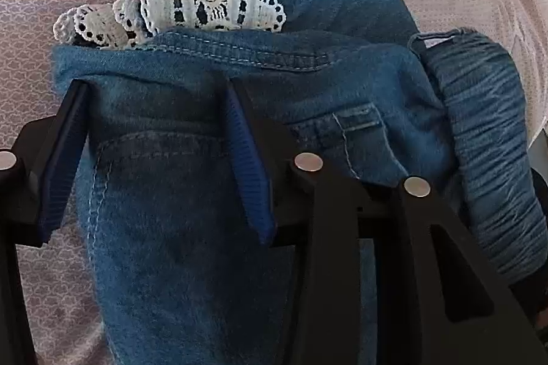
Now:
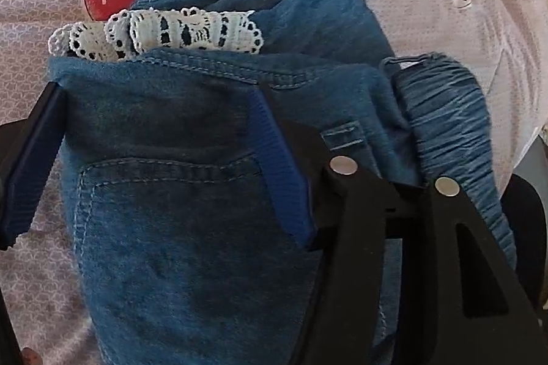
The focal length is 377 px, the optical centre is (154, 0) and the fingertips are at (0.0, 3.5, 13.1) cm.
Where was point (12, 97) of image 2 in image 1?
[15, 77]
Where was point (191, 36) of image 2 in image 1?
[207, 14]
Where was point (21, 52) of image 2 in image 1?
[24, 27]
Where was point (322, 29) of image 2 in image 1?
[347, 4]
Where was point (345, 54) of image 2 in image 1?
[370, 32]
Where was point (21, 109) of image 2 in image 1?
[25, 90]
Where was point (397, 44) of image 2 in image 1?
[419, 24]
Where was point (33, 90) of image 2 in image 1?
[38, 69]
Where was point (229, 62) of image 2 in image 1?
[246, 46]
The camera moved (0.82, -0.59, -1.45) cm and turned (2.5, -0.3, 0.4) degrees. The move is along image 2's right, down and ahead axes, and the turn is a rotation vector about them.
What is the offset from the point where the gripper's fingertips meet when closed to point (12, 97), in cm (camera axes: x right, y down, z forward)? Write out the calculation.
Match in image 1: (15, 77)
Lens distortion: too large to triangulate
Estimated depth ≈ 15.0 cm
Right of the camera ≈ -6.1 cm
Down from the camera ≈ 4.2 cm
From the fingertips = (right, down, depth) - fingertips = (-6.1, 4.2, 15.0) - (0.0, 3.5, 13.1) = (-6.1, 0.7, 1.9) cm
If I closed now, would that point be between the fingertips? no
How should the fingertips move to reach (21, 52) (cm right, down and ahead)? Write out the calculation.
Match in image 1: (24, 27)
Lens distortion: small
Without the rotation = (24, 27) rotated by (-2.5, 0.3, -0.4) degrees = (26, 44)
Parallax in y = 44 - 52 = -8 px, too small to triangulate
Estimated depth ≈ 16.3 cm
Right of the camera ≈ -6.1 cm
Down from the camera ≈ 2.4 cm
From the fingertips = (right, down, depth) - fingertips = (-6.1, 2.4, 16.3) - (0.0, 3.5, 13.1) = (-6.1, -1.1, 3.2) cm
If I closed now, would that point be between the fingertips? no
